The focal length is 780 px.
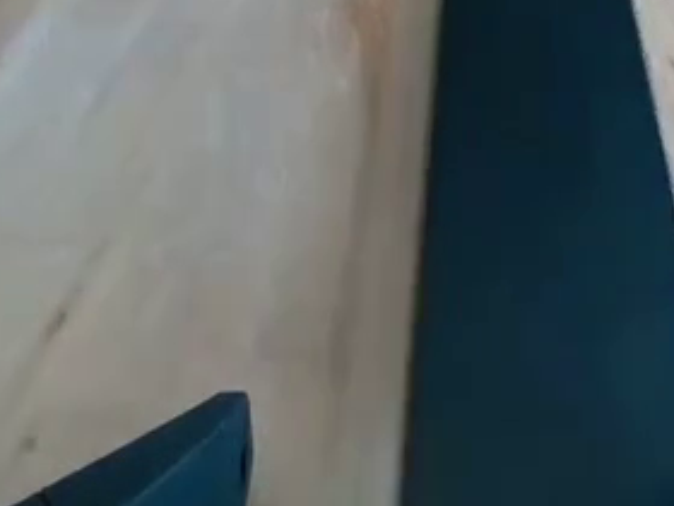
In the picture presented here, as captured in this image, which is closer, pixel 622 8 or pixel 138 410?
pixel 138 410

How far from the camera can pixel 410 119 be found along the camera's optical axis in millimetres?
184

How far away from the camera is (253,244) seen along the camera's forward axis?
0.16 m

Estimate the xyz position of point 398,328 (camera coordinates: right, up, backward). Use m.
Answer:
(0.012, -0.014, -0.142)

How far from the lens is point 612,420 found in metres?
0.12

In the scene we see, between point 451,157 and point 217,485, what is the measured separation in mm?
86

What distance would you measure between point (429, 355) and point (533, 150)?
5.5 centimetres

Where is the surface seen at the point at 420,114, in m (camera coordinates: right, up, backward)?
(0.020, 0.032, -0.185)

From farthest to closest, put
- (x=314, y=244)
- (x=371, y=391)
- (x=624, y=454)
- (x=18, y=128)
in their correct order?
(x=18, y=128) > (x=314, y=244) > (x=371, y=391) > (x=624, y=454)

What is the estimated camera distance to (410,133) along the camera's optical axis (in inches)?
7.08

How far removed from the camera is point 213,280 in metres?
0.15

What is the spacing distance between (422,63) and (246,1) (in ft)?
0.17

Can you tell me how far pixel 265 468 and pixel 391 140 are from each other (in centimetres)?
8.4

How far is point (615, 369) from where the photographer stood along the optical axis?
0.400ft

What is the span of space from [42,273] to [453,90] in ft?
0.30

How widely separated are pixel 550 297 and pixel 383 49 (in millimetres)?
95

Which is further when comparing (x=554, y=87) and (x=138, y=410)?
(x=554, y=87)

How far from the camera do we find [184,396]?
13.3cm

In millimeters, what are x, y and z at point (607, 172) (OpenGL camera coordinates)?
(55, 16, -153)

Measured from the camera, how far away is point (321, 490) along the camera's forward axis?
0.12 m

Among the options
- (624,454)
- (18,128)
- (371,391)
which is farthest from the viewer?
(18,128)

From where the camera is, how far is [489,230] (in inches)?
5.63

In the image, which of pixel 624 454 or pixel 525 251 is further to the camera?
pixel 525 251
